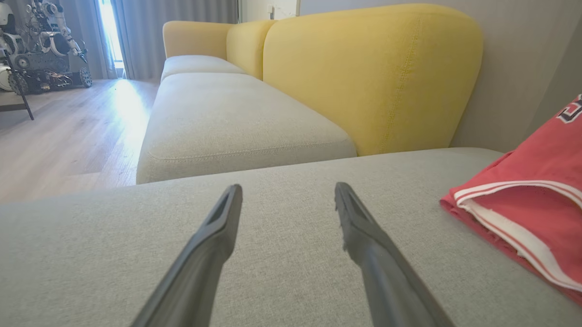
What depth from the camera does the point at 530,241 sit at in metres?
0.226

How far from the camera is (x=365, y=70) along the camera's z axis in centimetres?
67.3

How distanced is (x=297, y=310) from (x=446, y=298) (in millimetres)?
129

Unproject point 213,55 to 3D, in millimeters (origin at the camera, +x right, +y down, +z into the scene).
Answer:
(-826, -1159, 2513)

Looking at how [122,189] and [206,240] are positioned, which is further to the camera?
[122,189]

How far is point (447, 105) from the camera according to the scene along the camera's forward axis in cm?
66.1

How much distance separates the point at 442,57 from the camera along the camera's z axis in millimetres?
581

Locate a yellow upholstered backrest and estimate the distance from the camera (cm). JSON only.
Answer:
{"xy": [374, 73], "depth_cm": 64.3}

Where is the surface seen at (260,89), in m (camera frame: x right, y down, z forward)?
(-0.133, -0.323, 1.039)

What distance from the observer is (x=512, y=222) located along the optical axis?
0.242 metres

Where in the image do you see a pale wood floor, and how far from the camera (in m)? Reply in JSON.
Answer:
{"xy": [50, 145], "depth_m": 1.218}

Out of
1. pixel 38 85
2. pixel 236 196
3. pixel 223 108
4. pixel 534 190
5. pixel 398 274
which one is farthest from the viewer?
pixel 38 85

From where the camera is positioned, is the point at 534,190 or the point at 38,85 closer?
the point at 534,190

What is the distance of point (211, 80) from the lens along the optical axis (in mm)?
1128

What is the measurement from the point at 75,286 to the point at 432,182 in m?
0.450

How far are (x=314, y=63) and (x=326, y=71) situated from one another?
0.099m

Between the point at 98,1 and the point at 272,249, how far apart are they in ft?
12.487

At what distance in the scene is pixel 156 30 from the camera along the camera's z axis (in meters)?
2.964

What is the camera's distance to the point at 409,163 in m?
0.442
